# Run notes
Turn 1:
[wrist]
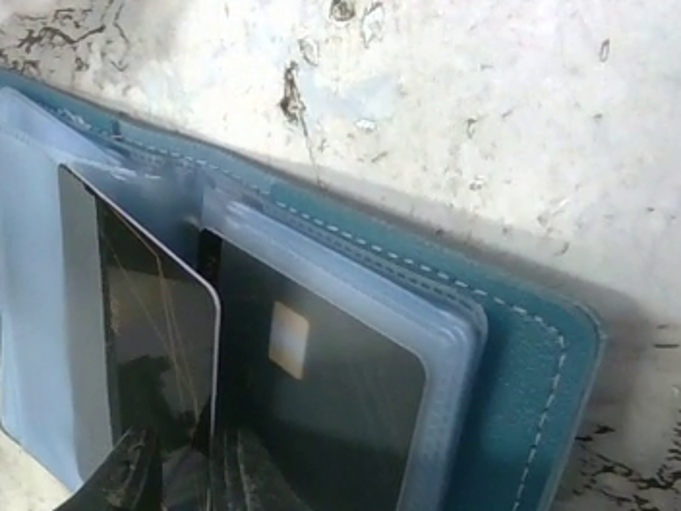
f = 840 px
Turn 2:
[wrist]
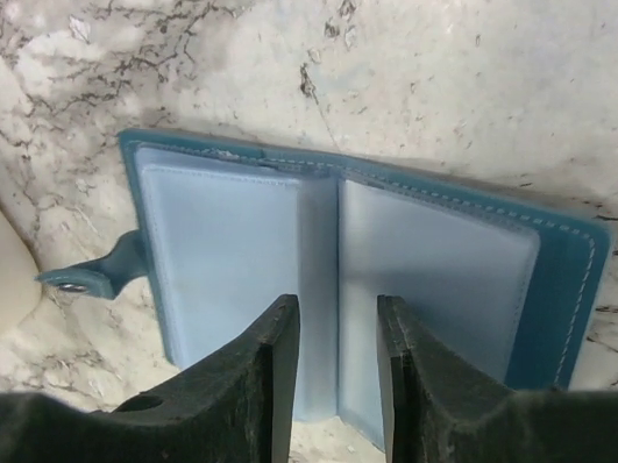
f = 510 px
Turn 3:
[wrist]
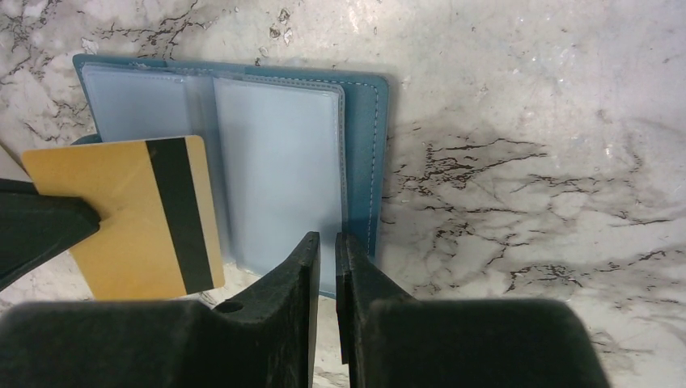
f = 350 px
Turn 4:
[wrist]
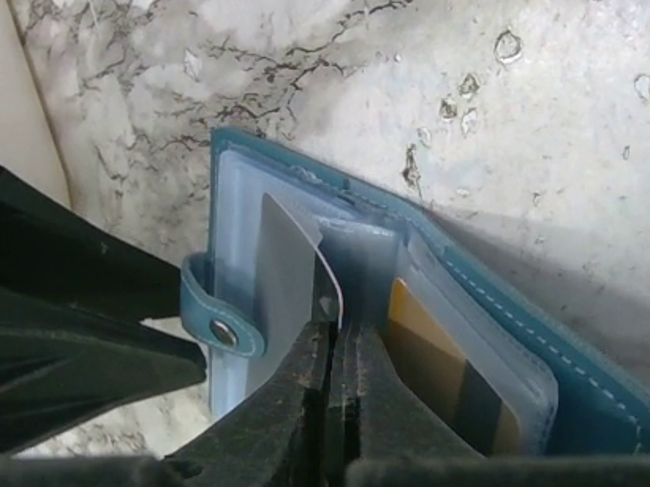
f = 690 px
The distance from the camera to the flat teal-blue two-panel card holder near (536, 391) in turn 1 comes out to 11.4 centimeters.
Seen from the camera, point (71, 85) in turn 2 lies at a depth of 20.9 centimeters.
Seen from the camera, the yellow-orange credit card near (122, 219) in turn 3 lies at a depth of 13.2 centimeters.
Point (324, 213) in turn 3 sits 15.1 centimeters from the camera.
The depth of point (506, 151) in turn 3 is 12.0 centimeters.
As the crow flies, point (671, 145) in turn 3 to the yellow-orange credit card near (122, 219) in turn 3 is 18.6 centimeters.
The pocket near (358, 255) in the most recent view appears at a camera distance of 15.3 centimeters.
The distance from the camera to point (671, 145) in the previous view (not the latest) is 10.3 centimeters.
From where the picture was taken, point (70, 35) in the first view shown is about 17.5 centimeters away.
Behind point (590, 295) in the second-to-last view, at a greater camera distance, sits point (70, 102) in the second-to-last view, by 6.5 centimeters.
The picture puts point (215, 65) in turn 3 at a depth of 14.9 centimeters.
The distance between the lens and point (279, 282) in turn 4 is 17.6 centimeters.
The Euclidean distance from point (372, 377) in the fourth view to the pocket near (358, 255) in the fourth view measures 4.9 centimeters.
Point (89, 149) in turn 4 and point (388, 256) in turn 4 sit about 19.5 centimeters from each other.
